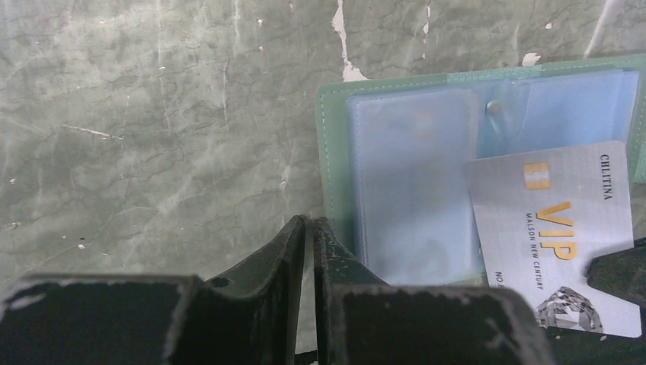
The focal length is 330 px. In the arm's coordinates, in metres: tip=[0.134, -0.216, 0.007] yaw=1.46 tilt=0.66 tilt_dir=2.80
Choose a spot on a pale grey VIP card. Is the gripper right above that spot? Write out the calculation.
Pale grey VIP card: pixel (550, 195)
Where the gripper would land: (307, 220)
Error right in the image ≈ 0.096 m
Error up in the image ≈ 0.019 m
Image right, in the arm's axes = (cos(yaw), sin(yaw)) = (cos(1.46), sin(1.46)) = (0.111, 0.994)
Image up, in the arm's axes = (-sin(yaw), cos(yaw)) = (-0.994, 0.111)
Move = error right × image right + error up × image up = 0.096 × (0.111, 0.994) + 0.019 × (-0.994, 0.111) = (-0.008, 0.098) m
Goal = tip + move = (0.134, -0.216) + (-0.008, 0.098) = (0.126, -0.118) m
Distance to move = √((-0.008)² + 0.098²) = 0.098 m
Lined up (within 0.02 m)? 0.098 ≥ 0.02, so no
